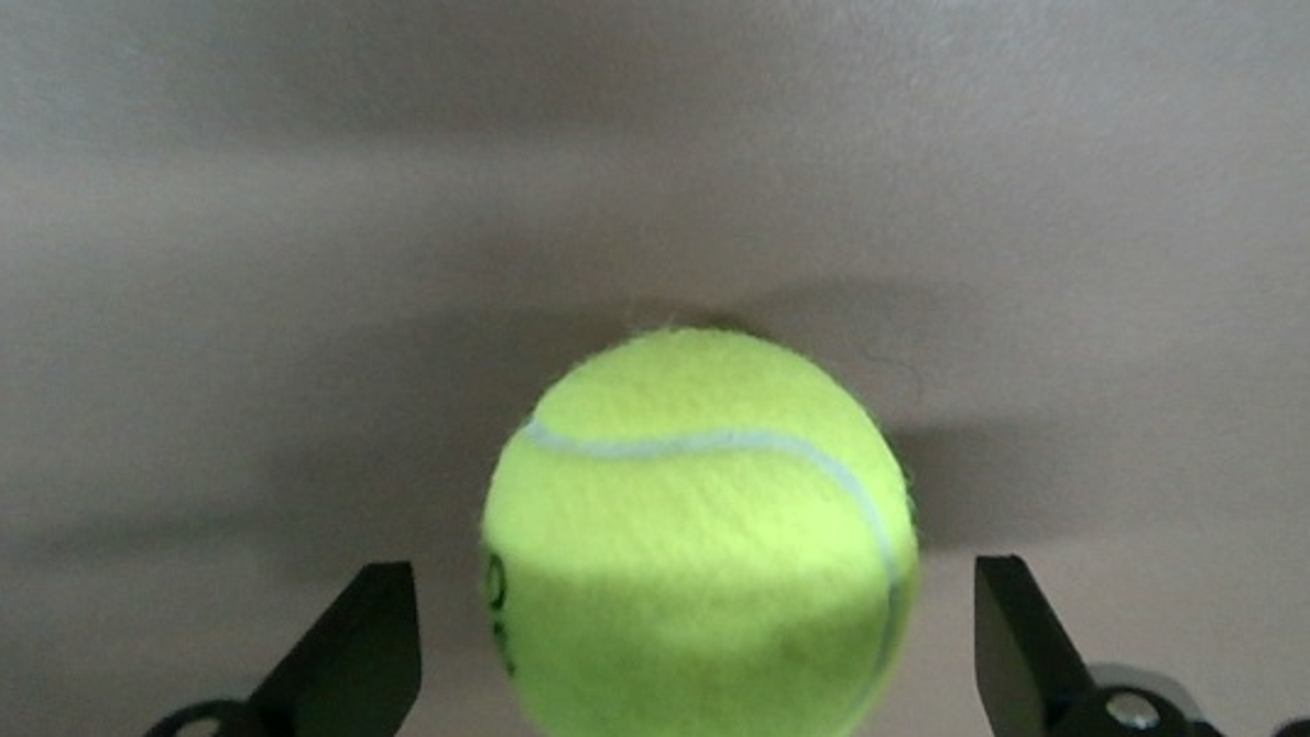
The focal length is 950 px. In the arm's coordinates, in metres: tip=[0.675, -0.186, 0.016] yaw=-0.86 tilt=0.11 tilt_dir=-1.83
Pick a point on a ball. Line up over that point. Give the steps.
Ball: pixel (701, 542)
Spot straight below the gripper: (697, 578)
Gap right in the picture ≈ 0.001 m
Gap up in the picture ≈ 0.028 m
Picture right, in the arm's axes = (cos(yaw), sin(yaw)) = (cos(-0.86), sin(-0.86)) = (0.652, -0.758)
Picture up, in the arm's axes = (-sin(yaw), cos(yaw)) = (0.758, 0.652)
Move = gap right × picture right + gap up × picture up = 0.001 × (0.652, -0.758) + 0.028 × (0.758, 0.652) = (0.022, 0.017) m
Target = tip + move = (0.675, -0.186) + (0.022, 0.017) = (0.697, -0.169) m
Distance to move = √(0.022² + 0.017²) = 0.028 m
Lined up already (within 0.02 m)? 0.028 ≥ 0.02, so no
